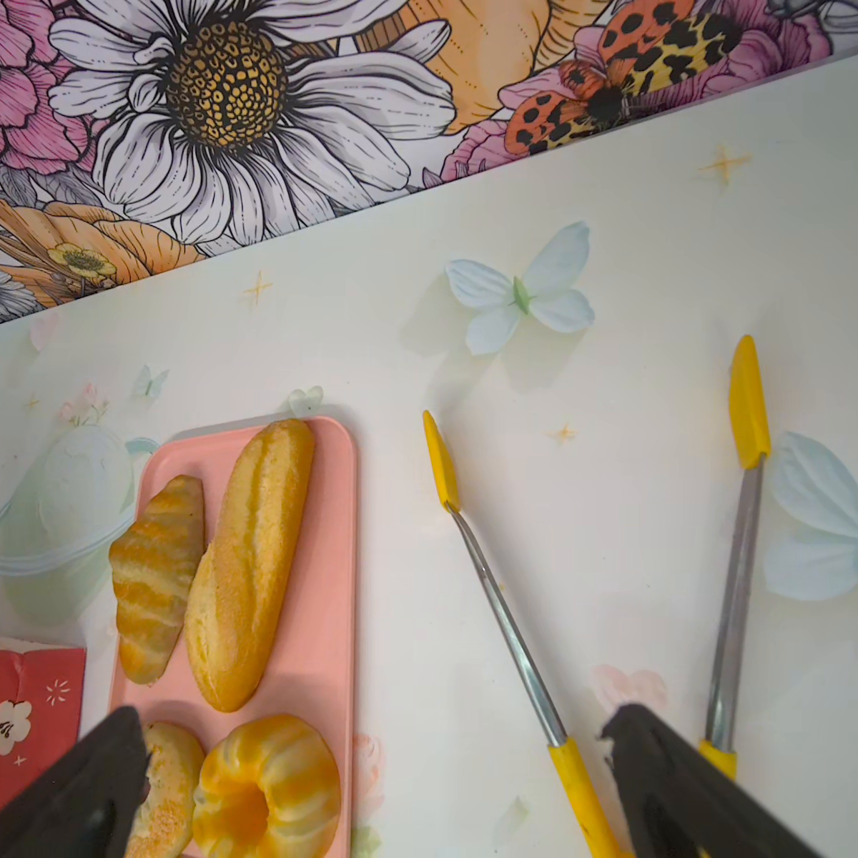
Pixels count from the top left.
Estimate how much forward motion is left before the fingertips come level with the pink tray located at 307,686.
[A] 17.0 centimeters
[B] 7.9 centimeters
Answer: A
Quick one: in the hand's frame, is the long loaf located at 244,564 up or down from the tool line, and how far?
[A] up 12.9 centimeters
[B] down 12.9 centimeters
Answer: B
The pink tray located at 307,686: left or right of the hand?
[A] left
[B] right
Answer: A
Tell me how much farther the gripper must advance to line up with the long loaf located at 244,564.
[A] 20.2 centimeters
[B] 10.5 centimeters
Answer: A
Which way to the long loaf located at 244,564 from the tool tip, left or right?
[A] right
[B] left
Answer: B
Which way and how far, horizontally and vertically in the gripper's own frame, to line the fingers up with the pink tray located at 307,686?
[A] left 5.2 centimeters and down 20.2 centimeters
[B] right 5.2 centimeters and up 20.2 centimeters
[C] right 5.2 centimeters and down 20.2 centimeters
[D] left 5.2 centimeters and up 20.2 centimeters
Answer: A
